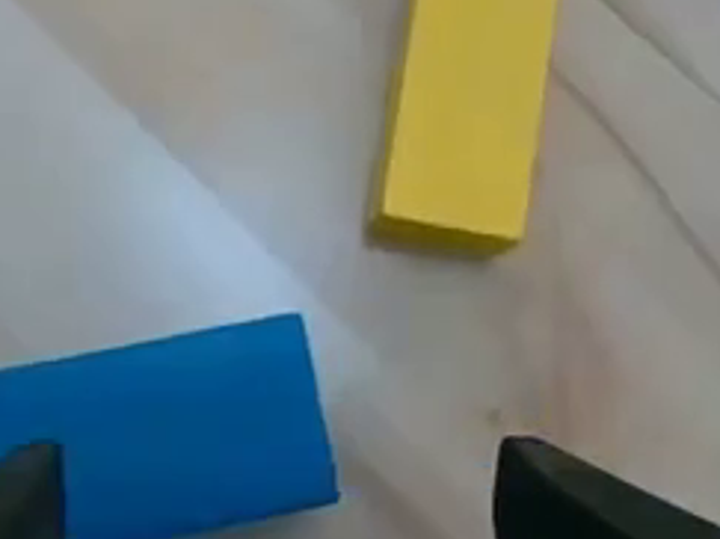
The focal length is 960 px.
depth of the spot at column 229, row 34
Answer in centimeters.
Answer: 18.3 cm
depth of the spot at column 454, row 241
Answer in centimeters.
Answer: 17.6 cm
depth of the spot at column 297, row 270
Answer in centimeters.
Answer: 17.8 cm
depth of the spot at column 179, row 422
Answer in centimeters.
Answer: 14.1 cm
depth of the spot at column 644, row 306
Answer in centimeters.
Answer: 18.7 cm
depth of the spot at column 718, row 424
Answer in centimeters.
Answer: 18.5 cm
